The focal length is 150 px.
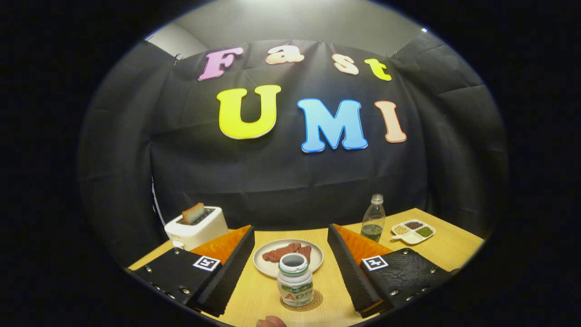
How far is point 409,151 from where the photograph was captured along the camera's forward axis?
68.0cm

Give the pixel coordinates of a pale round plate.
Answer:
(313, 268)

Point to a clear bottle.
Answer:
(374, 219)

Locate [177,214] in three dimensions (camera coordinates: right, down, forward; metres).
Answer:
(-0.604, 0.267, 0.557)

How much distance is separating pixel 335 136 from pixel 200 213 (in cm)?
62.1

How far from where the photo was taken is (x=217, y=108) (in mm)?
561

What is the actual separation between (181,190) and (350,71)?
116.3 centimetres

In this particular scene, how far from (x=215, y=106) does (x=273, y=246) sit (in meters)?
0.696

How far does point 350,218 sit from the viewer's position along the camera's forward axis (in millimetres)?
637

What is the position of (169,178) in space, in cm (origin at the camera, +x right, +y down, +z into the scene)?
(-62.0, 5.0, 54.3)

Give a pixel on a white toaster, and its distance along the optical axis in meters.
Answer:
[196, 228], 0.267 meters

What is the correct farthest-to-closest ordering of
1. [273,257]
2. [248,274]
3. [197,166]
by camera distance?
[197,166] → [273,257] → [248,274]

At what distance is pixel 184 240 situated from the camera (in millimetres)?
230

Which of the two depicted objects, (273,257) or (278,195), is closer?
(273,257)

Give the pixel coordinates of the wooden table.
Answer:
[454, 248]

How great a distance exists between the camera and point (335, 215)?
0.627 m

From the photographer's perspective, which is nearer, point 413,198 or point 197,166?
point 197,166

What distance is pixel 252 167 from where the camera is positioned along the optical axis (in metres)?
0.587

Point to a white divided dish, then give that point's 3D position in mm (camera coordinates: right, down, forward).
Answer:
(413,231), at (433, 259, 364)

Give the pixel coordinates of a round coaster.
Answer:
(317, 299)

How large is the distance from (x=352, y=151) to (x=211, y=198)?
0.670 meters

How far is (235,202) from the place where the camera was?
1.908 ft

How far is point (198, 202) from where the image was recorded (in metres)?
0.565
